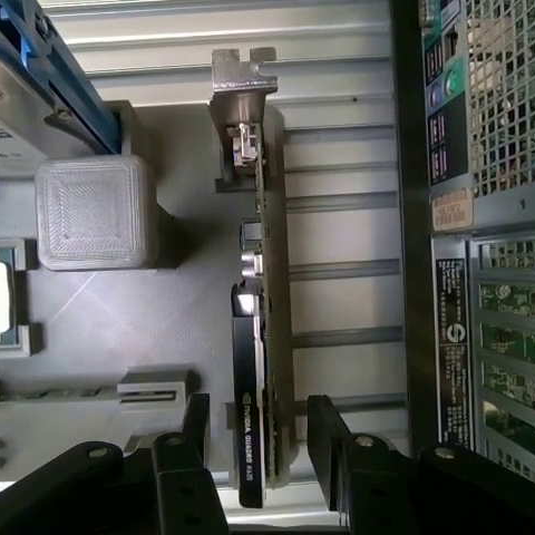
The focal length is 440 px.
If a vertical line swept across the image from left to right, which would it hit last: the grey block at column 96, row 213 or the gpu?
[1] the grey block [2] the gpu
2
Suppose the grey block at column 96, row 213 is centered in the frame; which way should the camera turn to center the gpu instead, right or left?
[1] left [2] right
2
If depth is the z coordinate along the optical axis, pointing away from the lens, is the depth of the gpu lower than that of the grey block at column 96, row 213?
[1] yes [2] no
2
